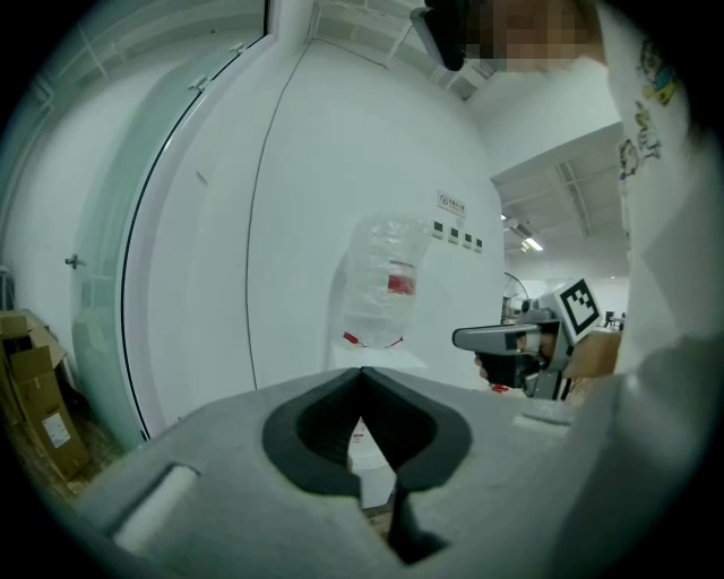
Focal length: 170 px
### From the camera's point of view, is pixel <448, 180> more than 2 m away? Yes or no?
No

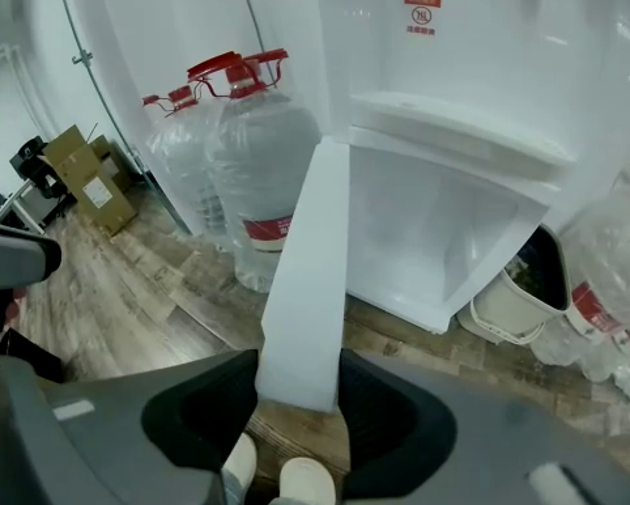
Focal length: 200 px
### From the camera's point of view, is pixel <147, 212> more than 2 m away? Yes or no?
No

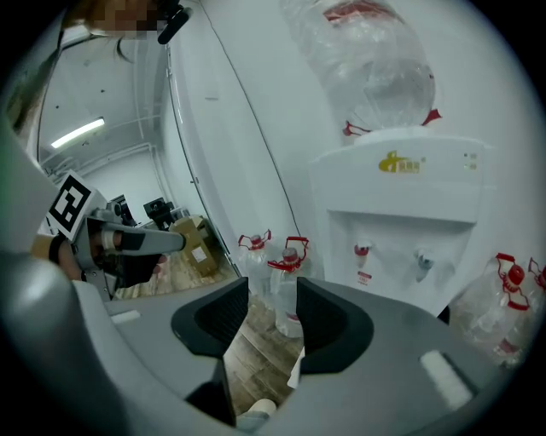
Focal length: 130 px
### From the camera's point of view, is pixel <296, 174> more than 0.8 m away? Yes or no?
No

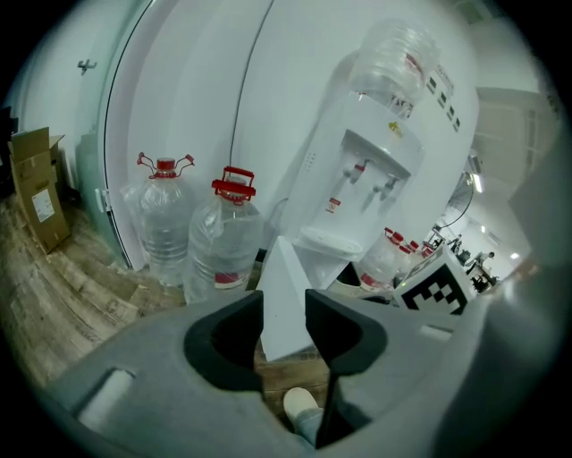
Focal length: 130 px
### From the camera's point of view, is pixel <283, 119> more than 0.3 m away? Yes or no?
Yes

